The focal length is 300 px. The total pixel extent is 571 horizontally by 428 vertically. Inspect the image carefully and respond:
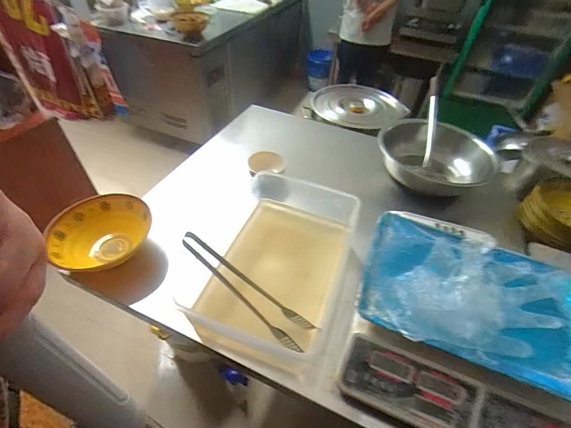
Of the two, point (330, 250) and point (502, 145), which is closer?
point (330, 250)

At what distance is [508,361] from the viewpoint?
0.41m

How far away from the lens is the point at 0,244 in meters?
0.15

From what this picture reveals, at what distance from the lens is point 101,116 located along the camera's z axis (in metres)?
2.29

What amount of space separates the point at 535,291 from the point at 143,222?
0.74 m

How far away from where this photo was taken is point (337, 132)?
95.5 cm

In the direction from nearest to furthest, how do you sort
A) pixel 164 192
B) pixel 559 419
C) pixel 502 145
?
pixel 559 419, pixel 164 192, pixel 502 145

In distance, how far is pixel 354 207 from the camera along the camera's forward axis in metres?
0.64

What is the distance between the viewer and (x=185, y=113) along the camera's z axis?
1.98m

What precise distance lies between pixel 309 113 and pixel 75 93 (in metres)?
2.02

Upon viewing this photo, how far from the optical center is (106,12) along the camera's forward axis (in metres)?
1.56

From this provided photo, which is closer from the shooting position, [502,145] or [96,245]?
[96,245]

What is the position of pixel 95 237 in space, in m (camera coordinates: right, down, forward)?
(-0.397, 0.050, 0.618)

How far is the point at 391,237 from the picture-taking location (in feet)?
1.86

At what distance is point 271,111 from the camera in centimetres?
106.5

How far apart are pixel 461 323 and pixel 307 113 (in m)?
0.95

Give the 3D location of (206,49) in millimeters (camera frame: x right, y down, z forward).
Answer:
(-415, -872, 1558)

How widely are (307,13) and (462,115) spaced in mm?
1293

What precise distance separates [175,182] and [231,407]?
0.90 meters

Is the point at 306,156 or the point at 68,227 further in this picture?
the point at 306,156

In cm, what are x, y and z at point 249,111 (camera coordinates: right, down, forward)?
(-12.4, -36.1, 103.2)

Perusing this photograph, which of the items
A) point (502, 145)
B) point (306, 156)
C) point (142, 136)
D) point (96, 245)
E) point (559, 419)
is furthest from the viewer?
point (142, 136)

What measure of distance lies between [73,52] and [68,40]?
0.228 feet
